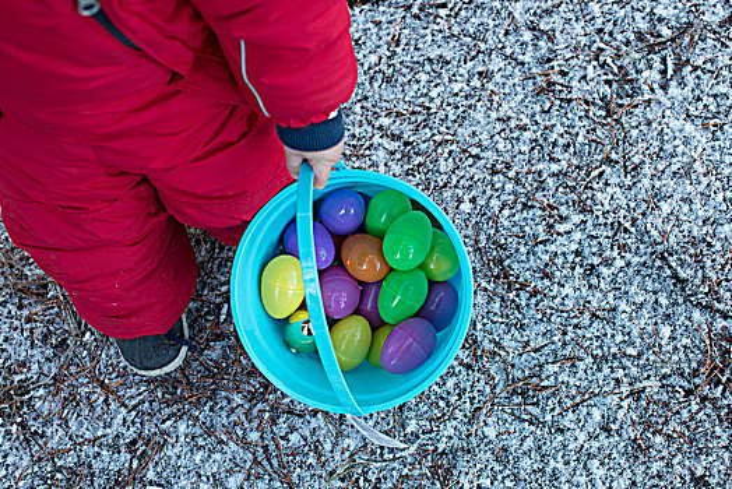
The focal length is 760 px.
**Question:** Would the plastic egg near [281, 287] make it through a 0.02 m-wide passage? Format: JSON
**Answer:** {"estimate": false}

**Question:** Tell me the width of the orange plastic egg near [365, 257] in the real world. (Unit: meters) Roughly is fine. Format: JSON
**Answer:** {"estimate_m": 0.04}

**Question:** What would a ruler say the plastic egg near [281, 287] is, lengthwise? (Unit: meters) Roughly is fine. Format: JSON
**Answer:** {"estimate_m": 0.06}

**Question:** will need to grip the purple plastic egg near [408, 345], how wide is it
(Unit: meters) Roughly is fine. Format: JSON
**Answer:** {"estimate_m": 0.04}

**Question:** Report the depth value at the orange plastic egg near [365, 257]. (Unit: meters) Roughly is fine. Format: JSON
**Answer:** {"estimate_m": 0.70}

